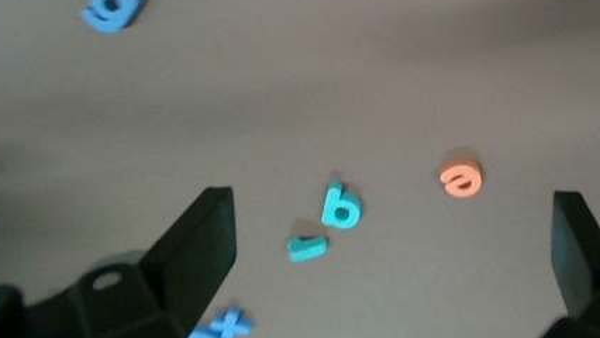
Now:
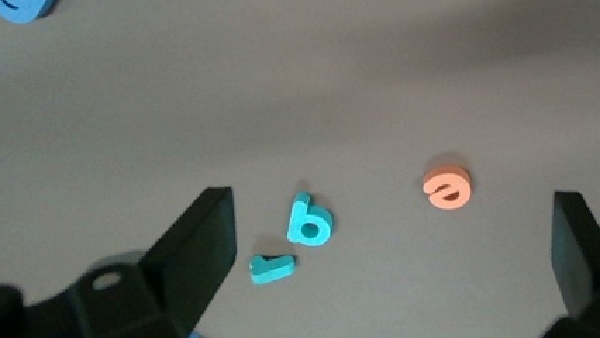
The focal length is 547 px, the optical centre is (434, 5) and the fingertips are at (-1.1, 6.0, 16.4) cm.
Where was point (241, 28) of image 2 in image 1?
[289, 32]
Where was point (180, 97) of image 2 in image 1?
[235, 96]
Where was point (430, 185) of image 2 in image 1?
[446, 175]
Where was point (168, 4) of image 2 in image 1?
[230, 15]
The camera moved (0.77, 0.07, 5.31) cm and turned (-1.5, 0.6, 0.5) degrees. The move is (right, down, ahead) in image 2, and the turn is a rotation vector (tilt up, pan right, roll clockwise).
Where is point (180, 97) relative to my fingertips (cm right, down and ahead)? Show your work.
Match in image 1: (235, 96)
Lens distortion: small
With the camera's turn undone = (235, 96) rotated by (1.5, -0.6, -0.5) degrees = (230, 83)
Parallax in x = 230 - 180 = 50 px
Pixels from centre = 230 - 434 = -204 px
Depth = (focal length × move right - pixels from centre × move ahead) / parallax = (547 × 0.77 - (-204) × 5.31) / 50 = (421.19 - (-1083.24)) / 50 = 1504.43 / 50 = 30.1 cm
Right of the camera = (x - centre x) × depth / focal length = (180 - 434) × 30.1 / 547 = -14.0 cm
Down from the camera = (y - centre y) × depth / focal length = (97 - 5) × 30.1 / 547 = 5.1 cm
Offset = (right, down, depth) - fingertips = (-14.0, 5.1, 30.1) - (-1.1, 6.0, 16.4) = (-12.9, -0.9, 13.7) cm
Would the fingertips close on that exact spot? no
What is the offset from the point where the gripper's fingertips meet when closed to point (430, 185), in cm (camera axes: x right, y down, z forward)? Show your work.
Match in image 1: (446, 175)
Lens distortion: small
With the camera's turn undone = (446, 175) rotated by (1.5, -0.6, -0.5) degrees = (442, 159)
Parallax in y = 159 - 185 = -26 px
Pixels from centre = 159 - 5 = 154 px
Depth = (focal length × move down - pixels from centre × move ahead) / parallax = (547 × 0.07 - 154 × 5.31) / (-26) = (38.29 - 817.74) / (-26) = -779.45 / (-26) = 30.0 cm
Right of the camera = (x - centre x) × depth / focal length = (430 - 434) × 30.0 / 547 = -0.2 cm
Down from the camera = (y - centre y) × depth / focal length = (185 - 5) × 30.0 / 547 = 9.9 cm
Offset = (right, down, depth) - fingertips = (-0.2, 9.9, 30.0) - (-1.1, 6.0, 16.4) = (0.9, 3.9, 13.6) cm
Would the fingertips close on that exact spot? no
